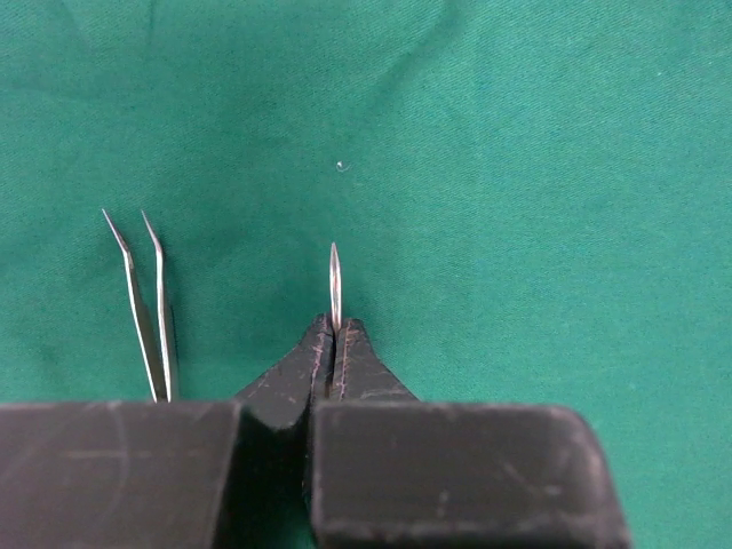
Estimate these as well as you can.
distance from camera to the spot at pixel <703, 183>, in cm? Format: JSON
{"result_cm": 14.0}
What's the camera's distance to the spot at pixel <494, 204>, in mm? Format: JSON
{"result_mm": 142}
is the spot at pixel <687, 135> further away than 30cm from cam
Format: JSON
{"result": false}
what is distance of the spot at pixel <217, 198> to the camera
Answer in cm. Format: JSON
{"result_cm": 14.1}
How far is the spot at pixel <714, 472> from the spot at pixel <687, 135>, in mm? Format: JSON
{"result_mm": 138}
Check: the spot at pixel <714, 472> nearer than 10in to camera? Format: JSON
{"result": true}
